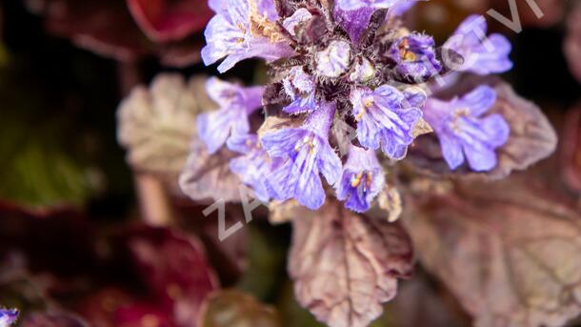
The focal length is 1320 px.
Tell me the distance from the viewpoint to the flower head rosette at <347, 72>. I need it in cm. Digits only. 16
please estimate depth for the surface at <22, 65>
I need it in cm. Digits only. 22
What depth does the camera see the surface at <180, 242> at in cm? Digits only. 19
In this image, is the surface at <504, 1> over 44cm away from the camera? no
